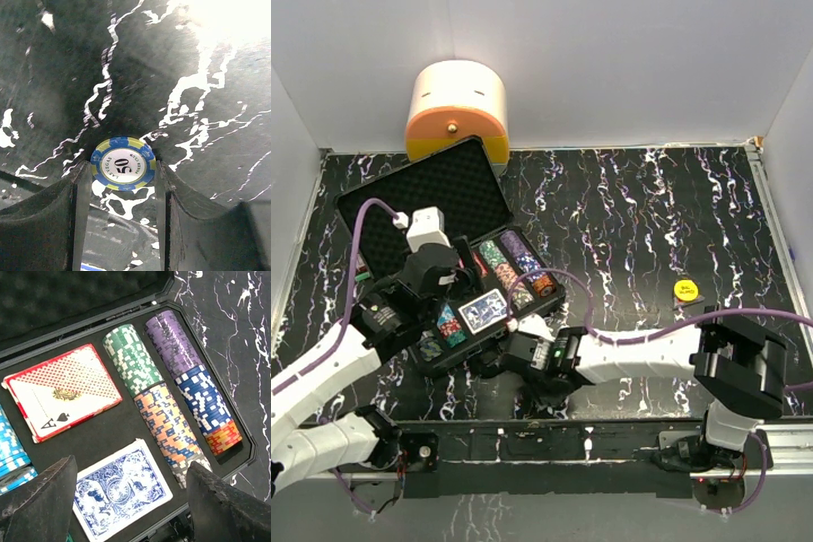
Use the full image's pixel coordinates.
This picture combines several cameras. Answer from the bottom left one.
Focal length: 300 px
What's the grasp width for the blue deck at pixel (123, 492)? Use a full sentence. The true width of the blue deck at pixel (123, 492) is 89 mm.
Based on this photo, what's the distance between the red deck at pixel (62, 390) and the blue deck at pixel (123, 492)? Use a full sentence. The red deck at pixel (62, 390) and the blue deck at pixel (123, 492) are 111 mm apart.
